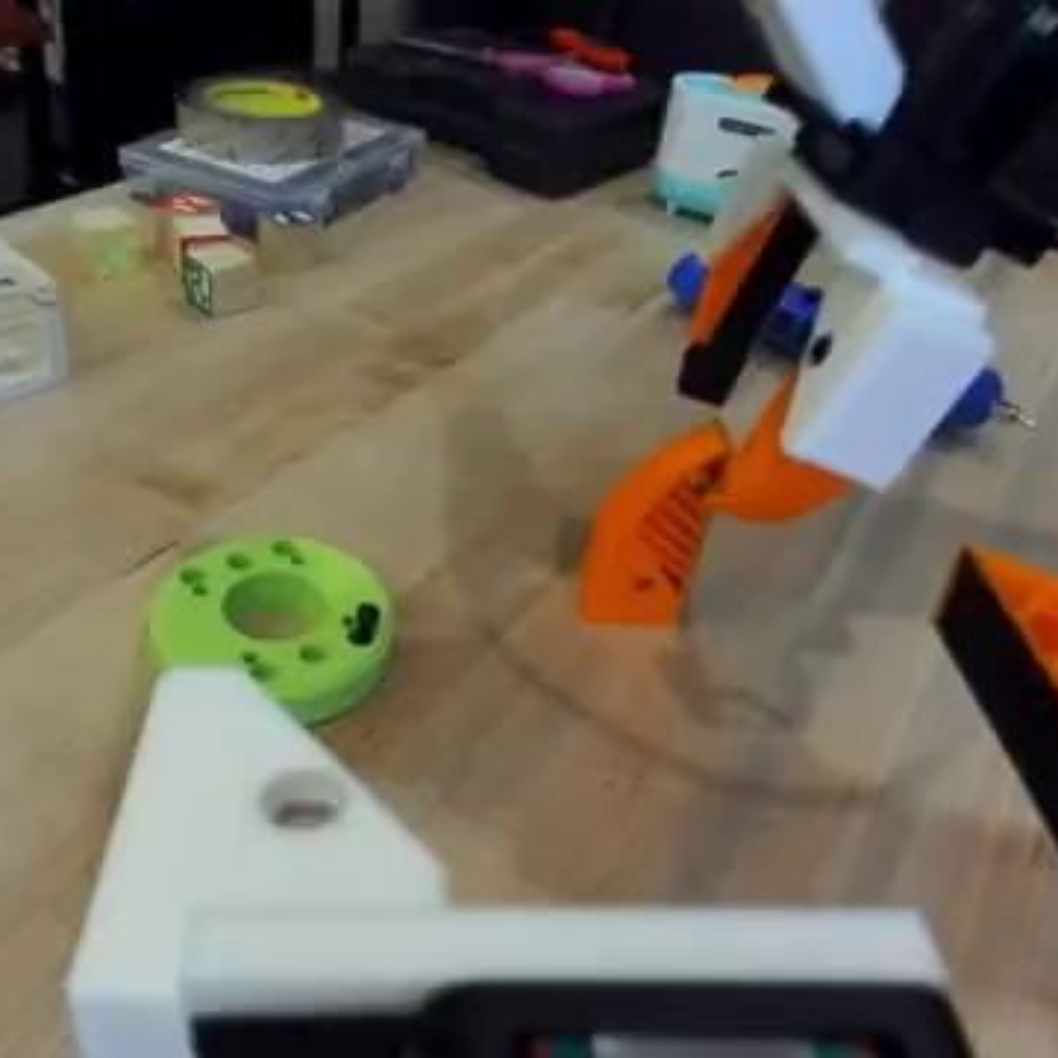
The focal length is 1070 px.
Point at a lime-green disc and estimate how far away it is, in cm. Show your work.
Position in the image: (268, 603)
Edges: (172, 576), (385, 661)
Size in pixels = √((385 − 172)² + (661 − 576)²) = 229 px
Real size ≈ 8.6 cm
Depth = focal length × real size ÷ size in pixels = 1070 × 8.6 ÷ 229 = 40.2 cm
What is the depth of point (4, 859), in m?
0.32
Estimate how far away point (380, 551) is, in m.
0.45
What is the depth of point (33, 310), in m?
0.51
